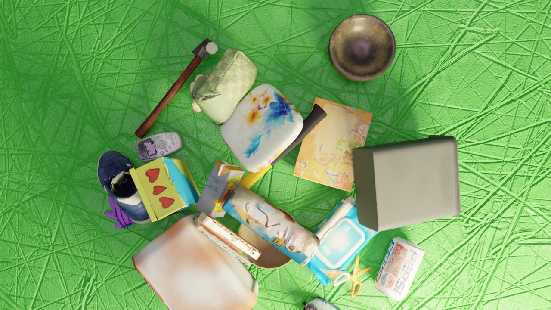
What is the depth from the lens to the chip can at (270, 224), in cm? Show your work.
Edges: (229, 194), (314, 254)
True size across the view ≈ 23.5 cm
Size in the image = sqrt((314 - 229)^2 + (254 - 194)^2) = 104 px
Focal length ≈ 390 px
Distance from the camera = focal length * true size / size in the image = 390 * 23.5 / 104 = 88.1 cm
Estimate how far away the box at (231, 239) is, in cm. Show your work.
Edges: (196, 217), (256, 259)
True size across the view ≈ 16.5 cm
Size in the image = sqrt((256 - 196)^2 + (259 - 217)^2) = 73 px
Distance from the camera = focal length * true size / size in the image = 390 * 16.5 / 73 = 88.2 cm
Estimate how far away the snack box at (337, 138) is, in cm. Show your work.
Edges: (344, 105), (321, 184)
True size across the view ≈ 20.1 cm
Size in the image = sqrt((344 - 321)^2 + (184 - 105)^2) = 82 px
Distance from the camera = focal length * true size / size in the image = 390 * 20.1 / 82 = 95.6 cm
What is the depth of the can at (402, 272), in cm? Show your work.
Edges: (410, 242), (387, 296)
True size across the view ≈ 14.2 cm
Size in the image = sqrt((410 - 387)^2 + (296 - 242)^2) = 59 px
Distance from the camera = focal length * true size / size in the image = 390 * 14.2 / 59 = 93.9 cm
